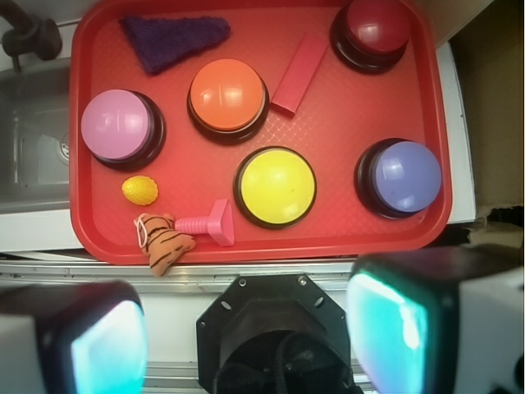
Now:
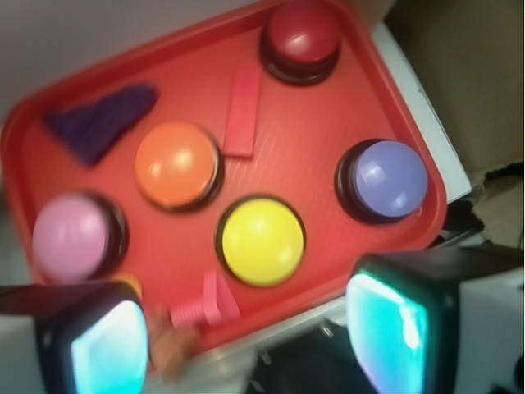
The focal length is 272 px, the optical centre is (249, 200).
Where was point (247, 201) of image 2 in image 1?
[276, 150]
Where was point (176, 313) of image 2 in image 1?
[181, 223]
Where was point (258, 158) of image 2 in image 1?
[298, 119]
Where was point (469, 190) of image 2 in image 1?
[472, 219]
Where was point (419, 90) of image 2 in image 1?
[461, 115]
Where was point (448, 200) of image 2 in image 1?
[450, 219]
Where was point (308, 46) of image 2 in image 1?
[377, 38]
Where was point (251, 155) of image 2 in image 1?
[293, 114]
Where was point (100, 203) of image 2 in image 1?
[149, 108]
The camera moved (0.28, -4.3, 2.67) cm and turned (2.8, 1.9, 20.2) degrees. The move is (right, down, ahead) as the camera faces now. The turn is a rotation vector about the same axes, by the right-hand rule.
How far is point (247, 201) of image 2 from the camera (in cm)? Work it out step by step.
Match in image 1: (276, 150)
Lens distortion: small
Without the rotation = (276, 150) rotated by (-2.8, -1.9, -20.2) degrees = (251, 159)
Disparity in y = 159 - 201 = -42 px
Pixels from centre = 159 - 200 = -41 px
Depth = (focal length * move down - pixels from centre * move ahead) / disparity = (272 * (-4.3) - (-41) * 2.67) / (-42) = (-1169.6 - (-109.47)) / (-42) = -1060.13 / (-42) = 25.2 cm
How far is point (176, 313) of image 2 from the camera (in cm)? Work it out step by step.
Match in image 1: (181, 223)
Lens distortion: small
Without the rotation = (181, 223) rotated by (-2.8, -1.9, -20.2) degrees = (186, 260)
Disparity in y = 260 - 313 = -53 px
Pixels from centre = 260 - 200 = 60 px
Depth = (focal length * move down - pixels from centre * move ahead) / disparity = (272 * (-4.3) - 60 * 2.67) / (-53) = (-1169.6 - 160.2) / (-53) = -1329.8 / (-53) = 25.1 cm
